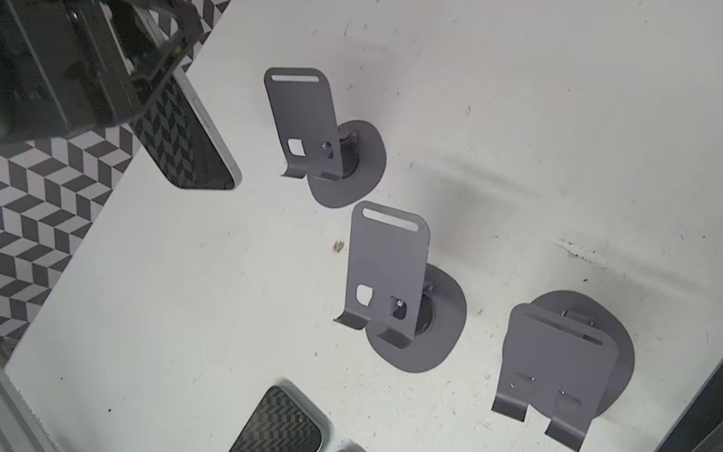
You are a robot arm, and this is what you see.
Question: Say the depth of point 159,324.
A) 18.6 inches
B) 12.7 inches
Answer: A) 18.6 inches

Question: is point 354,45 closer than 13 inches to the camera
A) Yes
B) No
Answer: B) No

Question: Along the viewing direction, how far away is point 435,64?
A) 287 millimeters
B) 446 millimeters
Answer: B) 446 millimeters

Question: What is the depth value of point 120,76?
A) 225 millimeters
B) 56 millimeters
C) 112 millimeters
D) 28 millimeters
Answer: A) 225 millimeters

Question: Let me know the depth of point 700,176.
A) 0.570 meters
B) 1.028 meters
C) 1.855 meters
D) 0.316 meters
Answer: D) 0.316 meters

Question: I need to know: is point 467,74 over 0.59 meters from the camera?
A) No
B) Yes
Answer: A) No

